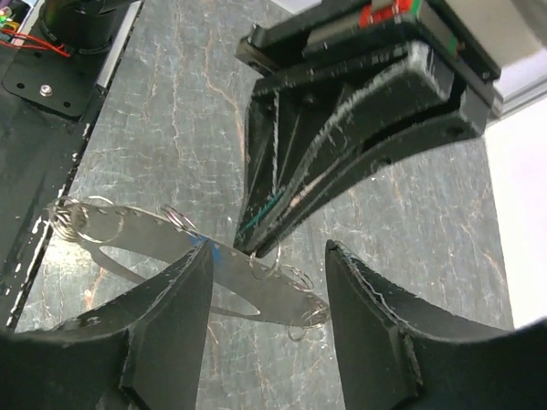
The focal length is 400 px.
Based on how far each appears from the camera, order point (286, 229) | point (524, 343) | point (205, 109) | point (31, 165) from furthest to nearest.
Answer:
1. point (205, 109)
2. point (31, 165)
3. point (286, 229)
4. point (524, 343)

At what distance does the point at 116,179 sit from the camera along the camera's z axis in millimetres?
386

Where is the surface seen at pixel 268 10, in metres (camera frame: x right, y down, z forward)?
(-0.008, -0.297, 0.599)

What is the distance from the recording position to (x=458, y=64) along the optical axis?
13.1cm

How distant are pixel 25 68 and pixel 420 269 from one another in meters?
0.546

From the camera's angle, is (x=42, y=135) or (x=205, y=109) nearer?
(x=42, y=135)

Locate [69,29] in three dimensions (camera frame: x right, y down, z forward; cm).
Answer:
(-19.2, -16.6, 36.9)

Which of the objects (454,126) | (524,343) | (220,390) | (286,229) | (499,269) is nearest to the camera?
(524,343)

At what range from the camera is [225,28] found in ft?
1.755

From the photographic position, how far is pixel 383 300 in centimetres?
8.8

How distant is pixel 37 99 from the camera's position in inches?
14.27

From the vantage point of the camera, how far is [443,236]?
2.100 ft

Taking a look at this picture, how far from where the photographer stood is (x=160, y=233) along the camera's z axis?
18.9cm

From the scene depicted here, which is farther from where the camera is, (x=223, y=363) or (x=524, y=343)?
(x=223, y=363)

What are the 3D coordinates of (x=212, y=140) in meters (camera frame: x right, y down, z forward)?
(-0.071, -0.076, 0.462)

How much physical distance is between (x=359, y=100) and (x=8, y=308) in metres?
0.313

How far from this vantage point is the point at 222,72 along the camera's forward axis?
1.659ft

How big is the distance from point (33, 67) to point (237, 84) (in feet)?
0.761

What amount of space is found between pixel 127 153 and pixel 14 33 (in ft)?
0.495

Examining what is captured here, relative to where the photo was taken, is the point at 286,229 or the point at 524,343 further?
the point at 286,229

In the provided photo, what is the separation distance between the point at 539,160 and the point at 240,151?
614mm

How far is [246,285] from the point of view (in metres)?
0.215

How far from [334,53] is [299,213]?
71 millimetres
